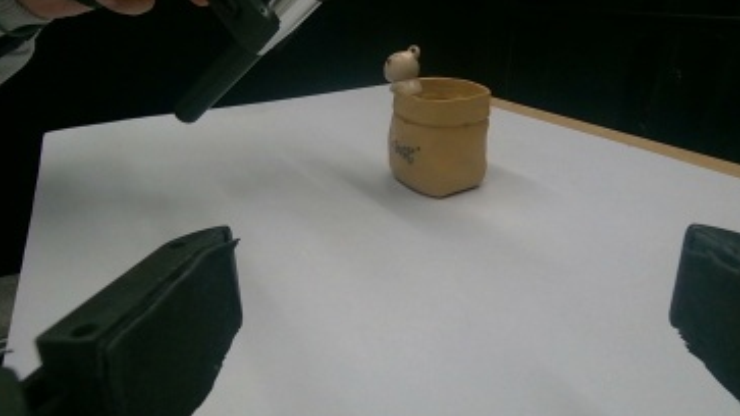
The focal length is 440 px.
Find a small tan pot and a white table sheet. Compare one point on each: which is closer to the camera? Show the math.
Small tan pot: pixel (439, 125), depth ≈ 31.7 cm
White table sheet: pixel (457, 331), depth ≈ 21.4 cm
Compare the depths: 21.4 < 31.7
Closer to the camera: white table sheet
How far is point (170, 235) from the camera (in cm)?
29.1
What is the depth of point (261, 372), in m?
0.190
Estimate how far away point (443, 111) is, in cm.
31.2
